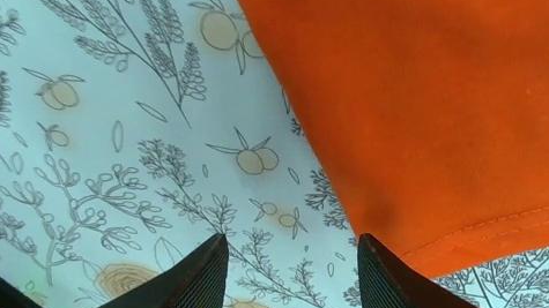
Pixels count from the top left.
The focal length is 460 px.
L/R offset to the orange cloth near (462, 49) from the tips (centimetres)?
Right 4.7 centimetres

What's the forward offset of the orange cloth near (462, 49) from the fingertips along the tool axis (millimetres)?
26 millimetres

